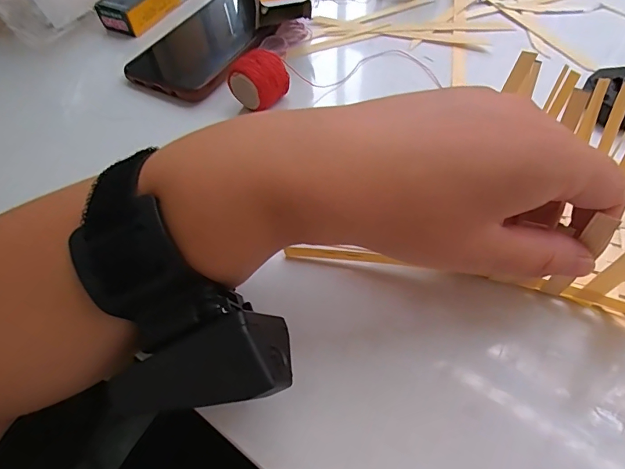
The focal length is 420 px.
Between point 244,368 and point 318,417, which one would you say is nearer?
point 244,368

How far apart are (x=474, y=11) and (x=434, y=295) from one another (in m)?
0.280

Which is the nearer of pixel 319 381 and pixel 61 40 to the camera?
pixel 319 381

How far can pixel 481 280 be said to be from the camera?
0.709 ft

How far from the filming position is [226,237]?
0.469 feet

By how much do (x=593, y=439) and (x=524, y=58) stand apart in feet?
0.663

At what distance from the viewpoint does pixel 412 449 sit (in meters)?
0.178

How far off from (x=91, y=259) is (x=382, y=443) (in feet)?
0.457

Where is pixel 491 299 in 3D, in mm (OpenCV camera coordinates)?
(91, 33, 211)

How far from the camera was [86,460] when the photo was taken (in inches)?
37.28

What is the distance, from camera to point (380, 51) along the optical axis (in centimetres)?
33.6

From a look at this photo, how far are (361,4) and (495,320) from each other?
32.3 centimetres

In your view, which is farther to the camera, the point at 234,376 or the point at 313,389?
the point at 313,389

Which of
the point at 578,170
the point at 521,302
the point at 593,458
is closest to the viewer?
the point at 578,170

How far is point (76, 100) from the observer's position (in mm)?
386

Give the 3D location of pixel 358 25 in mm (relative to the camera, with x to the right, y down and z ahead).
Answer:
(40, -179, 357)

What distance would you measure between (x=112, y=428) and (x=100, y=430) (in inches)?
1.03

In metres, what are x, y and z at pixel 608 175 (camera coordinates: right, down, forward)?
(0.106, -0.021, 0.149)

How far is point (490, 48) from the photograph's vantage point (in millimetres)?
329

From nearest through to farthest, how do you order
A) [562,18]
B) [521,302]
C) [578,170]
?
[578,170] → [521,302] → [562,18]

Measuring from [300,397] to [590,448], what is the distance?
0.122 metres

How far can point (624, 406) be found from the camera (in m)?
0.181

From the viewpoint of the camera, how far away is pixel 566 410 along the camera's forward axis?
0.594 feet
